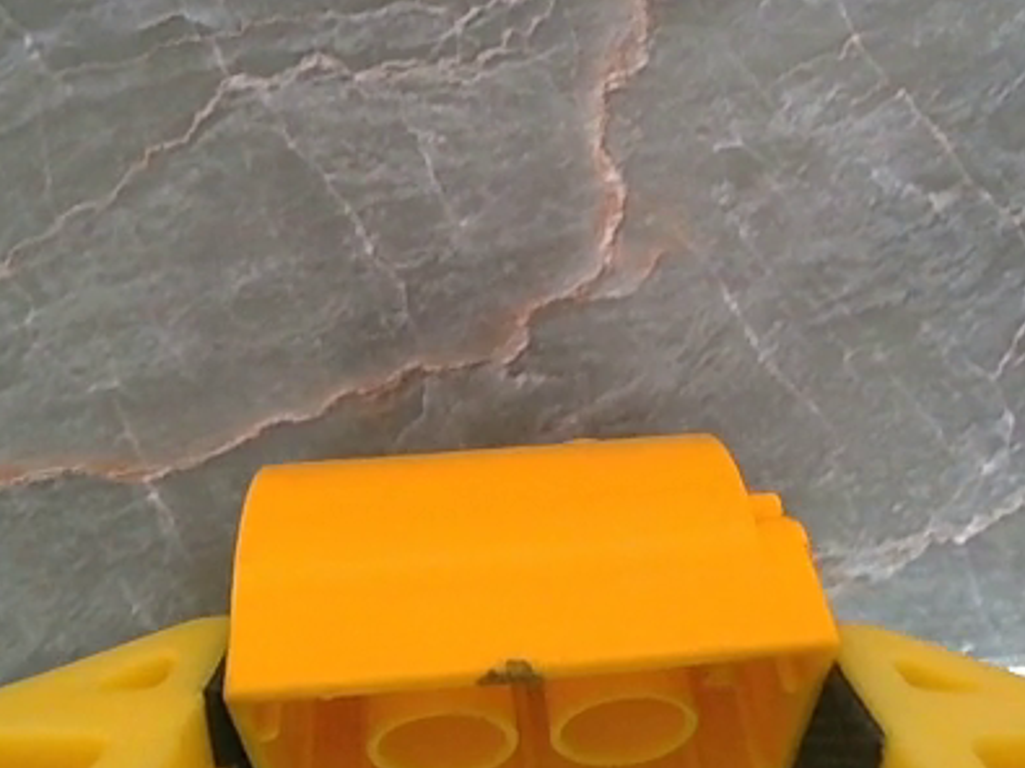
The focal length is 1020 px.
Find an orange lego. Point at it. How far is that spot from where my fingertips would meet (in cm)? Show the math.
Where the fingertips would meet: at (532, 678), depth ≈ 9.4 cm
Orange lego: at (551, 636), depth ≈ 8.0 cm
Ahead = object depth - fingertip depth = 8.0 - 9.4 = -1.4 cm
Right of the fingertips ≈ 0.1 cm
Down from the fingertips ≈ -0.8 cm
Straight-line distance = √(ahead² + right² + down²) = √((-1.4)² + 0.1² + (-0.8)²) = 1.6 cm
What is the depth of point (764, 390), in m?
0.12
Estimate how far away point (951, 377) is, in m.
0.12
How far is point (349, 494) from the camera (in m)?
0.09
